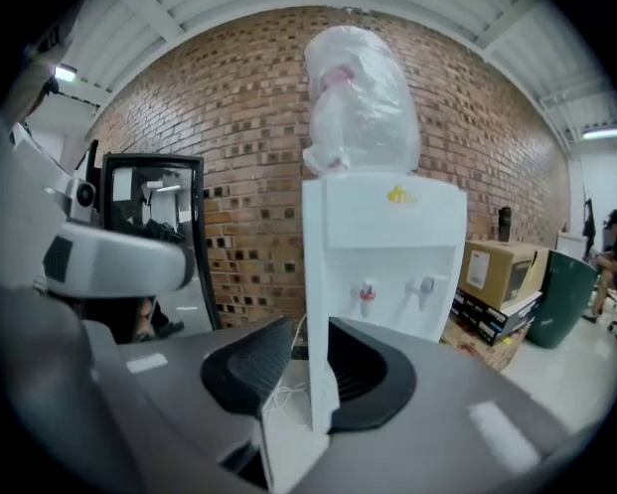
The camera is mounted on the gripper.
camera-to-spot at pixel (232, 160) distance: 578 mm
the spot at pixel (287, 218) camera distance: 614 mm
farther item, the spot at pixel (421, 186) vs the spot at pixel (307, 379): The spot at pixel (307, 379)
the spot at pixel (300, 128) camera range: 537 mm
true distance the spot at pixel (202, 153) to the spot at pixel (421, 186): 873 mm
